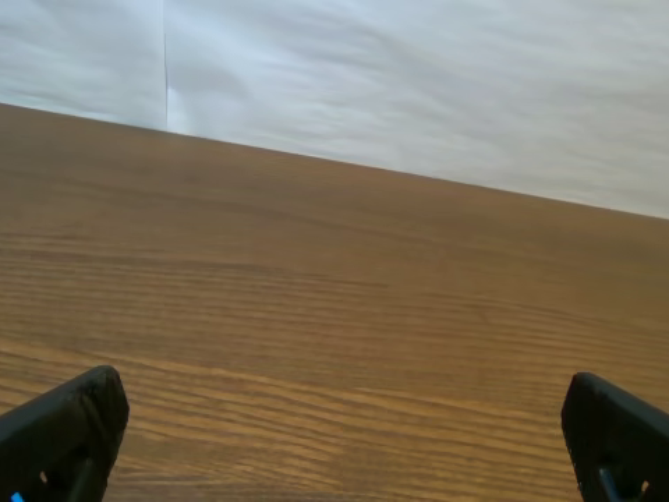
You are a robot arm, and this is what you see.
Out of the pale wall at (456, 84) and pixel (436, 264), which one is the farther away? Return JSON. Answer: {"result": "pale wall at (456, 84)"}
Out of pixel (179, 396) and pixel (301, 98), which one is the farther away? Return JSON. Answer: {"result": "pixel (301, 98)"}
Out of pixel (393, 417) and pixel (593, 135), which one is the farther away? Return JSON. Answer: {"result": "pixel (593, 135)"}
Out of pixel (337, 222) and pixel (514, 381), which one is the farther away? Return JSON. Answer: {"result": "pixel (337, 222)"}
